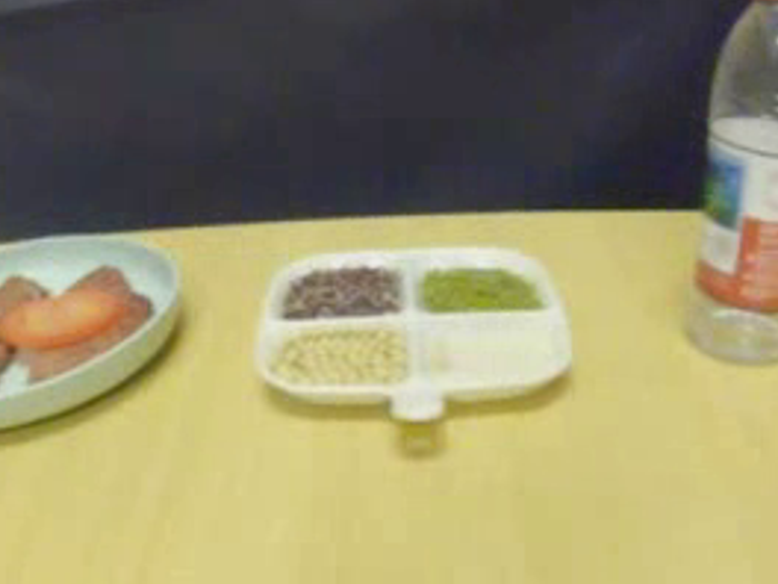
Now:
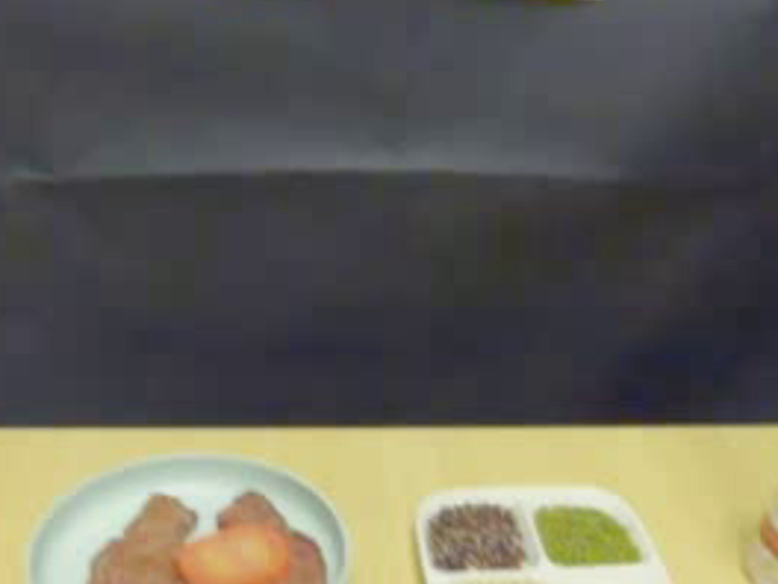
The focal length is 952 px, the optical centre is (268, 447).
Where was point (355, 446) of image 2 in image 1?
[252, 233]
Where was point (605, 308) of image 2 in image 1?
[559, 105]
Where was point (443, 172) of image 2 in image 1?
out of view
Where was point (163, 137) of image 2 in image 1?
out of view
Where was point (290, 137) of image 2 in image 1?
out of view
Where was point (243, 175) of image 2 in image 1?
out of view
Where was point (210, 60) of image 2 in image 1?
out of view
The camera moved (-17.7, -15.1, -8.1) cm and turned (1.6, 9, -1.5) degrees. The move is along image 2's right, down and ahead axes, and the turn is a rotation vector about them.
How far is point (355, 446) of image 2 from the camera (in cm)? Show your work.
Match in image 1: (252, 233)
Lens distortion: too large to triangulate
Depth by eye ≈ 73.6 cm
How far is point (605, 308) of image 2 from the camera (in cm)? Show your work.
Match in image 1: (559, 105)
Lens distortion: too large to triangulate
Depth by eye ≈ 83.1 cm
